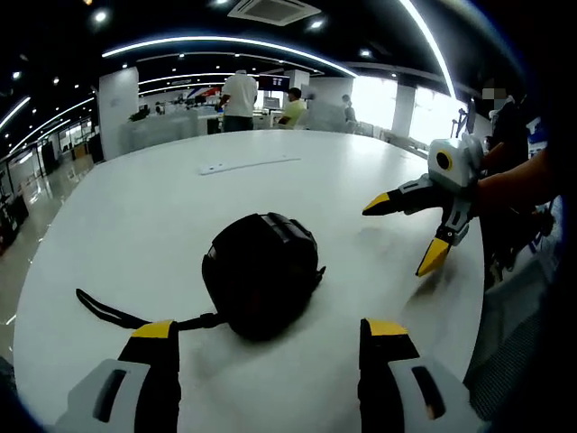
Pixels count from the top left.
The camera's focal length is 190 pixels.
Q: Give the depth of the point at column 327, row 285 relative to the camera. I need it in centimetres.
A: The z-distance from the camera to the point at column 327, row 285 is 19.0 cm.
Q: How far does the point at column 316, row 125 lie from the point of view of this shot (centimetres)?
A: Looking through the camera, the point at column 316, row 125 is about 158.8 cm away.
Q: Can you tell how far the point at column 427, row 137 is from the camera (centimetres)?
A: Relative to the camera, the point at column 427, row 137 sits at a depth of 310.5 cm.
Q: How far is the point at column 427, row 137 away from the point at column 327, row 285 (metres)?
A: The point at column 427, row 137 and the point at column 327, row 285 are 4.921 m apart.
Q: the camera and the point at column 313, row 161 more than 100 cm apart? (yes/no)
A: No
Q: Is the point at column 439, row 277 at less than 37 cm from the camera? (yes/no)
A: Yes
